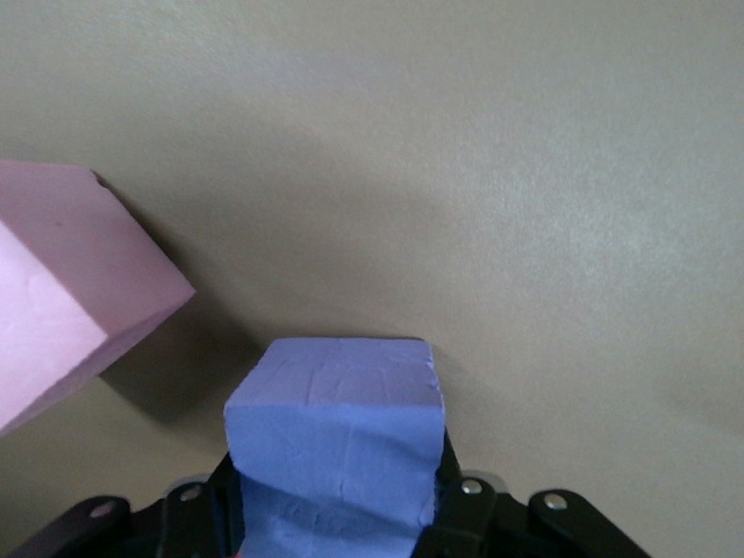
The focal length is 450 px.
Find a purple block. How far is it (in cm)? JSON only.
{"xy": [334, 423], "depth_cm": 12.1}
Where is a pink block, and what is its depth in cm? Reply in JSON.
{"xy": [88, 284], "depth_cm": 12.5}
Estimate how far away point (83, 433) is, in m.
0.188
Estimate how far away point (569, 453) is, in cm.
17.7
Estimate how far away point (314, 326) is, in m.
0.174
